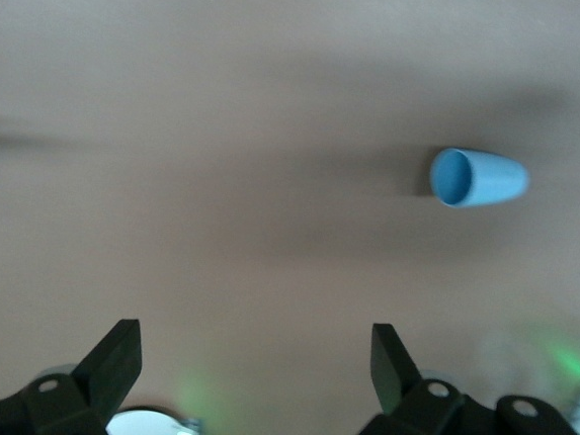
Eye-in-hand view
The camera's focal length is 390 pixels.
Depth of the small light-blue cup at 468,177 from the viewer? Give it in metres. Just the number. 0.543
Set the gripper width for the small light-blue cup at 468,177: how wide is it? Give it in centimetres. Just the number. 7.1
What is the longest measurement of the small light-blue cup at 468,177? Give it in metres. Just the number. 0.134
